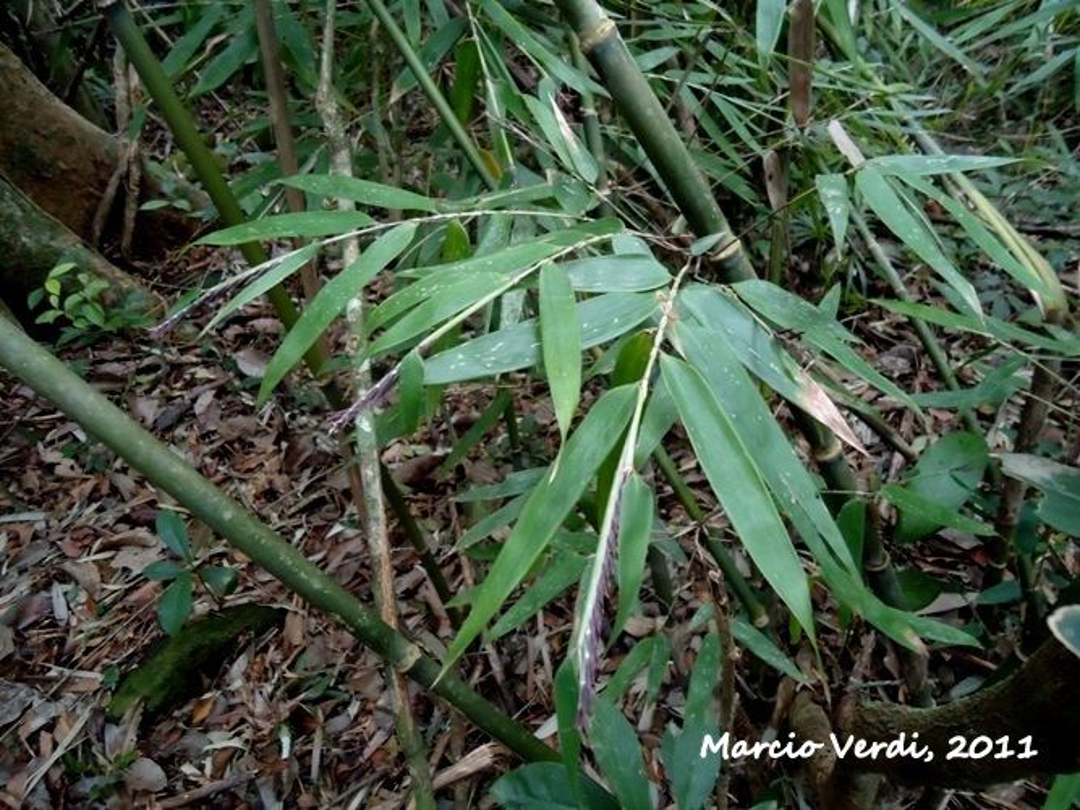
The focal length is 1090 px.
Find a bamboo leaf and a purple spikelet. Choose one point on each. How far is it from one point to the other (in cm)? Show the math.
Bamboo leaf: at (548, 511), depth ≈ 53.9 cm
Purple spikelet: at (598, 613), depth ≈ 49.3 cm
Gap in the image plane ≈ 4.7 cm
Depth gap = 53.9 - 49.3 = 4.6 cm
Distance = √(gap in the image plane² + depth gap²) = √(4.7² + 4.6²) = 6.6 cm
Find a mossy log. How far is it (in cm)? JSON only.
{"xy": [190, 660], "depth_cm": 125.7}
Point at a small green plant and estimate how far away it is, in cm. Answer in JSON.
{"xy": [183, 574], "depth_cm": 119.7}
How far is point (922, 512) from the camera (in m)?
0.789
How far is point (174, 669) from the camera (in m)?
1.247
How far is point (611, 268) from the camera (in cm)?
63.0
